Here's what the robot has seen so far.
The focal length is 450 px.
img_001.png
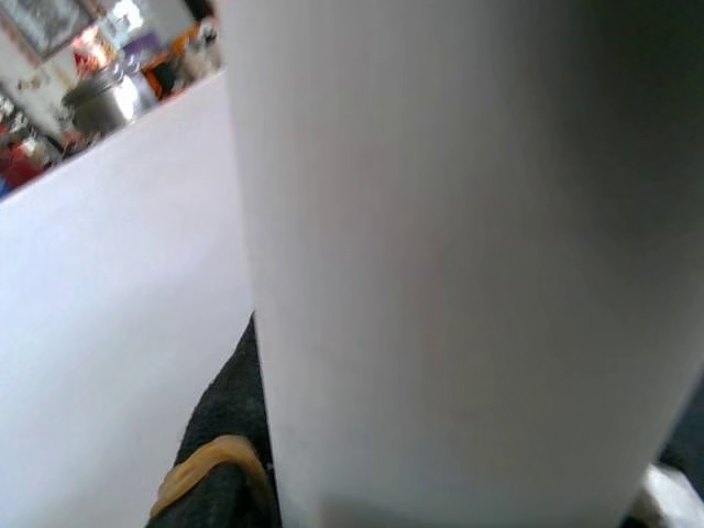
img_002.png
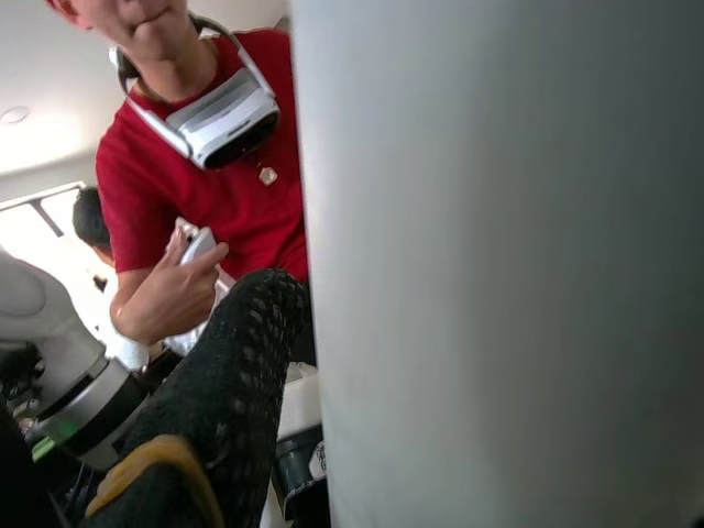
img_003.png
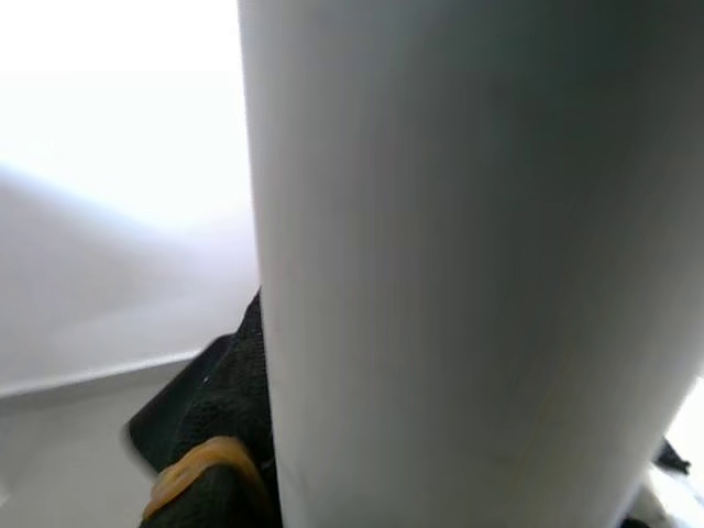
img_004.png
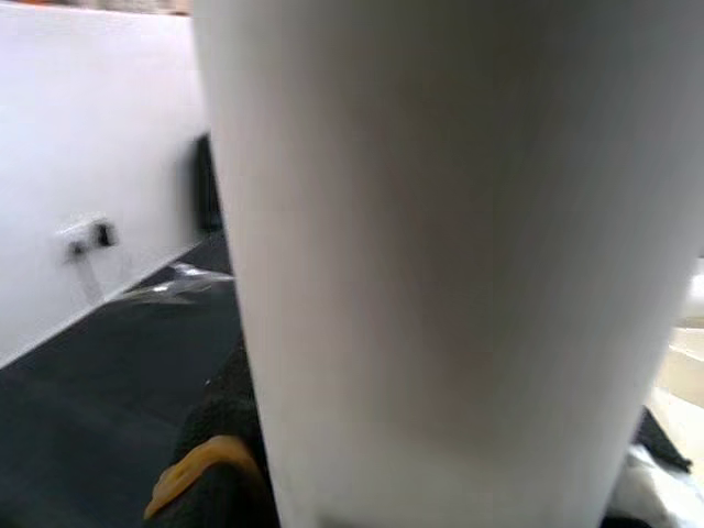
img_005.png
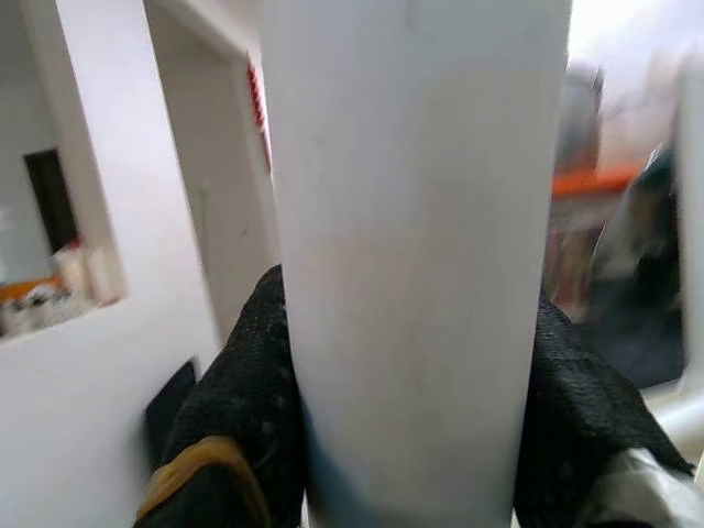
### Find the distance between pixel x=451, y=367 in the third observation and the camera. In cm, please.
5.4 centimeters

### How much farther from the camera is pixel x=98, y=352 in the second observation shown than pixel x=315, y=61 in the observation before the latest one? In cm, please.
24.9 centimeters

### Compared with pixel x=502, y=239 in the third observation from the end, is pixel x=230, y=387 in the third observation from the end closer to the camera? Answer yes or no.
No

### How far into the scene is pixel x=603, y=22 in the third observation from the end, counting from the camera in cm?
4.1 centimeters

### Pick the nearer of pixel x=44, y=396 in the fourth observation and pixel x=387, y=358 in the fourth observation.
Pixel x=387, y=358 in the fourth observation

